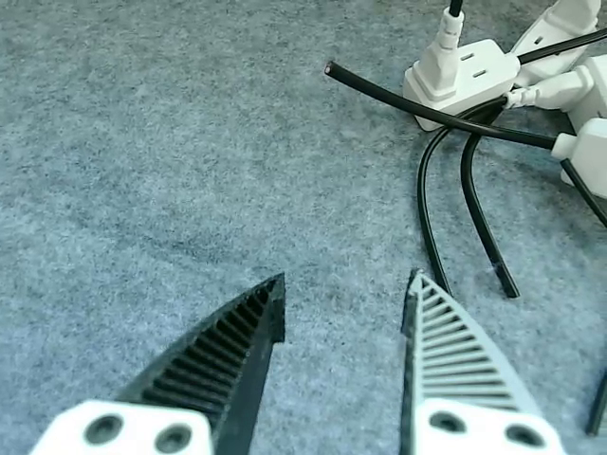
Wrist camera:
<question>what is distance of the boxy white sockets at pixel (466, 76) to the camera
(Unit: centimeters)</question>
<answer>20.9 centimeters from the camera.</answer>
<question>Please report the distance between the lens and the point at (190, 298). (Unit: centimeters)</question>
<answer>It's 18.6 centimeters away.</answer>
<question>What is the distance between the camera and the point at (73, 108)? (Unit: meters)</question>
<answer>Estimated at 0.235 meters.</answer>
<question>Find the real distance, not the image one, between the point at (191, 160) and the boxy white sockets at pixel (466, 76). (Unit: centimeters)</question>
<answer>Around 14.3 centimeters, point to point.</answer>
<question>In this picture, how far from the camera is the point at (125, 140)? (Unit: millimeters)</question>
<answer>About 225 millimeters.</answer>
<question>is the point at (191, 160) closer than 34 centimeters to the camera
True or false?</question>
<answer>True</answer>
